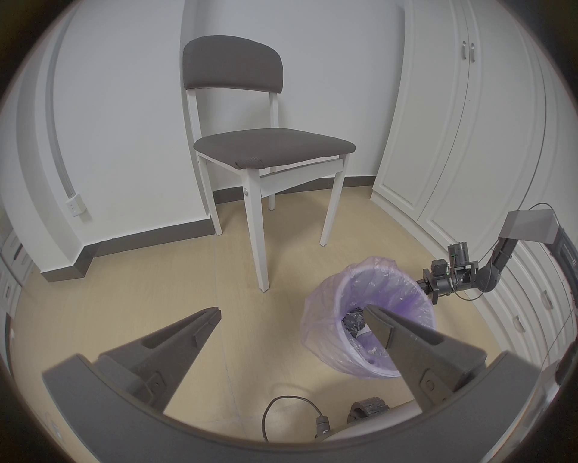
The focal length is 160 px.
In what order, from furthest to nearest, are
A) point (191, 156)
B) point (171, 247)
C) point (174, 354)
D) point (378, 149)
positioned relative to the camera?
point (378, 149)
point (171, 247)
point (191, 156)
point (174, 354)

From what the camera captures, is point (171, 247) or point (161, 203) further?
point (171, 247)

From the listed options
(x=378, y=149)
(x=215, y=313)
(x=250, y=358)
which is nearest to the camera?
(x=215, y=313)

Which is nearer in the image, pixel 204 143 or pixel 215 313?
pixel 215 313

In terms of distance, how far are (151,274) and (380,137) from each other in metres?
1.629

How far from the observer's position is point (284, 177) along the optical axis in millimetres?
317

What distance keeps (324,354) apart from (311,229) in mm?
600

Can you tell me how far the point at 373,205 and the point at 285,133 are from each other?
0.849 m

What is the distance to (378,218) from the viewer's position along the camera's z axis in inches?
35.44

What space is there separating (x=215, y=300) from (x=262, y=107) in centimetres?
89.2

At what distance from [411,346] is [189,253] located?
0.748m

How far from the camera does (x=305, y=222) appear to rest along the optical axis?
81.6 cm

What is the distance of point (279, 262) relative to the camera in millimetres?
617

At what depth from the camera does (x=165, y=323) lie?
38.4 cm

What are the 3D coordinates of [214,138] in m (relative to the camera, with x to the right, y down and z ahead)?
(-0.209, -0.264, 0.374)

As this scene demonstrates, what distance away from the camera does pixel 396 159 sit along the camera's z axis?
772 mm

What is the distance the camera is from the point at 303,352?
0.375 meters

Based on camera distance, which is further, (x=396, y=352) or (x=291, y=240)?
(x=291, y=240)

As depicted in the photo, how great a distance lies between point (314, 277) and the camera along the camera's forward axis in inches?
22.55

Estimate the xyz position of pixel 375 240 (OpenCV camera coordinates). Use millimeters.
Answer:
(446, 44, 739)

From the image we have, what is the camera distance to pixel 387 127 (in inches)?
36.80

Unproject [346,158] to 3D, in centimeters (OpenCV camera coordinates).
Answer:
(18.0, -23.1, 44.4)

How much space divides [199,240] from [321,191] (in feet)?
2.782
